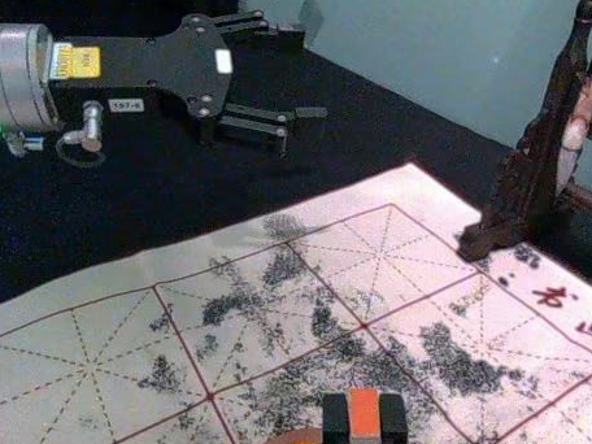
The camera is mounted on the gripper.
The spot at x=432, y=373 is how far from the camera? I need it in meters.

Approximately 0.272 meters.

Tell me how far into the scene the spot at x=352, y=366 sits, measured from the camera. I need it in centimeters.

Approximately 28.0 centimeters.

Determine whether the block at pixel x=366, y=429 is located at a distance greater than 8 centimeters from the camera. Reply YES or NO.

YES.

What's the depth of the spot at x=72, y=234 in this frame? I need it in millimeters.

Approximately 387 millimeters.

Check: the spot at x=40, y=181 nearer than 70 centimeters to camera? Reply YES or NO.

YES.

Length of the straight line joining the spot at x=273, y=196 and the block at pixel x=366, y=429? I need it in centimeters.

Approximately 29.2 centimeters.

